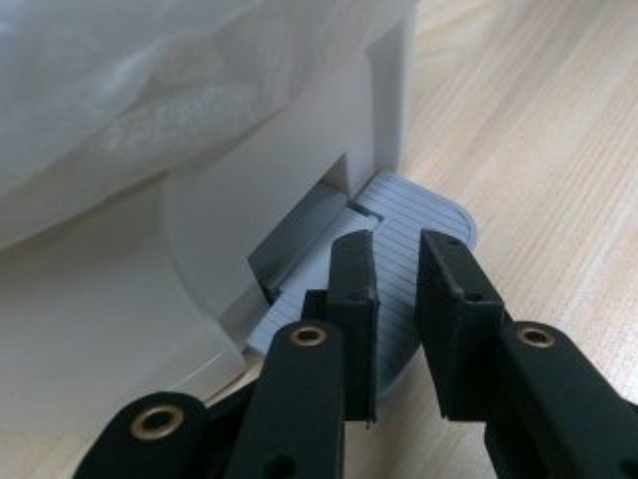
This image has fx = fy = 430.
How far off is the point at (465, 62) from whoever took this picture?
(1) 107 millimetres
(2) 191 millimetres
2
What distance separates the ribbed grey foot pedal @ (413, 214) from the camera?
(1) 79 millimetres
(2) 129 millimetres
2
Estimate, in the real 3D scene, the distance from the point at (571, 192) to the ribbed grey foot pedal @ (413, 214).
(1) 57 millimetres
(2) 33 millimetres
1
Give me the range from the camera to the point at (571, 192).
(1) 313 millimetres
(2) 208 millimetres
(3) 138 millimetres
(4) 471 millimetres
3
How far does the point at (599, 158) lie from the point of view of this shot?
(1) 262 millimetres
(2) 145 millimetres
2
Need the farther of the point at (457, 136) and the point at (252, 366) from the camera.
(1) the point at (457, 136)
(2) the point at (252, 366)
1
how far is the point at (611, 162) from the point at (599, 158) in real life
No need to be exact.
4 millimetres.
